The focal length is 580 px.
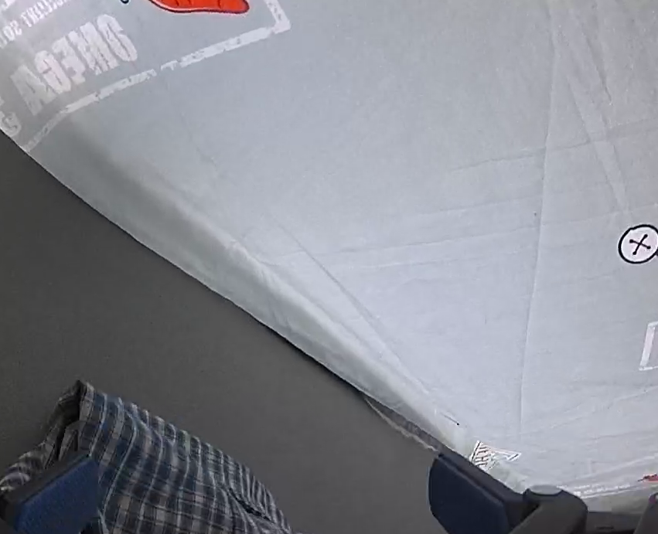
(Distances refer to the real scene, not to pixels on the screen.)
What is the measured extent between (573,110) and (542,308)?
18.0 cm

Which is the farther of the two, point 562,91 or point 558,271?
point 558,271

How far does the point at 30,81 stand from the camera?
28.0 centimetres

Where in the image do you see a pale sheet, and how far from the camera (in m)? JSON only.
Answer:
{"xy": [421, 71], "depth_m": 0.266}

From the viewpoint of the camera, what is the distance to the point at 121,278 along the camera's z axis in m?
0.300

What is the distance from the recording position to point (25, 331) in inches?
9.36

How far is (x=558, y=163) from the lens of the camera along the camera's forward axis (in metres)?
0.289

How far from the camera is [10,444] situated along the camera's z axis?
211mm

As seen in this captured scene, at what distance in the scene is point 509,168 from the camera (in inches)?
11.92

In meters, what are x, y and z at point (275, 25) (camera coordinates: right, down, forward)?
(-0.023, -0.116, 0.257)

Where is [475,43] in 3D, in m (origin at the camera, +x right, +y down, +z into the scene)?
(0.069, -0.103, 0.246)

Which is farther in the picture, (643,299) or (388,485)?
(388,485)

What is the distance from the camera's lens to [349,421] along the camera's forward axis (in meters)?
0.453

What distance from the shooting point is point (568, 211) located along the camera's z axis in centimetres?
31.7

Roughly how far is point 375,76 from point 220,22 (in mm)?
79

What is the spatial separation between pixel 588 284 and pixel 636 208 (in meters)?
0.083

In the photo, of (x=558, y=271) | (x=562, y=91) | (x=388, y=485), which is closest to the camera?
(x=562, y=91)
